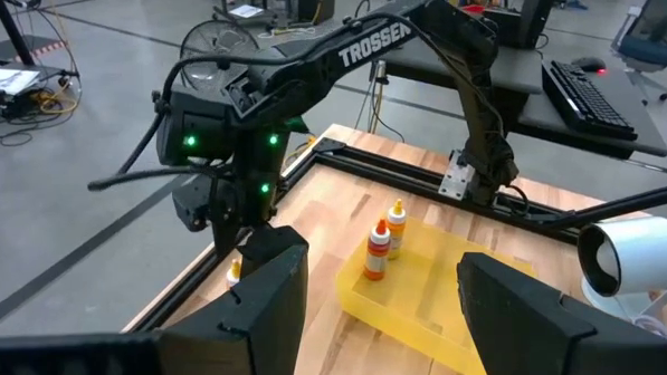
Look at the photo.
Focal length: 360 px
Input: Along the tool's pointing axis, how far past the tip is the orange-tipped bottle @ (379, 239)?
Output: 38 cm
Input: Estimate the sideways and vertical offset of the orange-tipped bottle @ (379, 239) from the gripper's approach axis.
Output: 3 cm right, 18 cm down
